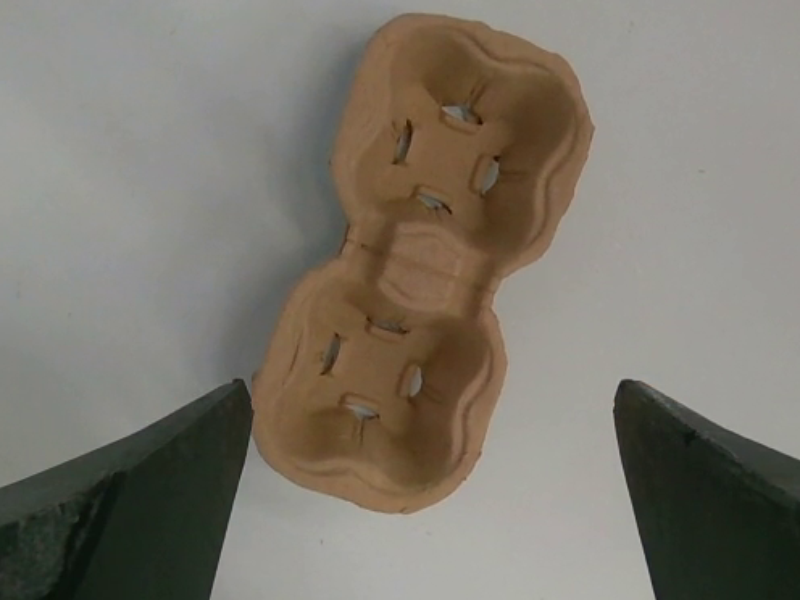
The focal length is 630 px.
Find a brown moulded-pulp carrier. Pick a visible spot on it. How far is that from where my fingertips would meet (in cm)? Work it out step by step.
Where the fingertips would meet: pixel (429, 399), depth ≈ 14.9 cm
Brown moulded-pulp carrier: pixel (462, 142), depth ≈ 31.0 cm
Forward = object depth - fingertip depth = 31.0 - 14.9 = 16.1 cm
Right of the fingertips ≈ 1.4 cm
Down from the fingertips ≈ -10.7 cm
Total distance = sqrt(forward^2 + right^2 + down^2) = sqrt(16.1^2 + 1.4^2 + (-10.7)^2) = 19.4 cm
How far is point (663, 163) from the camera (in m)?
0.336
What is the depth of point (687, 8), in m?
0.329
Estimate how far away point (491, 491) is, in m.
0.340
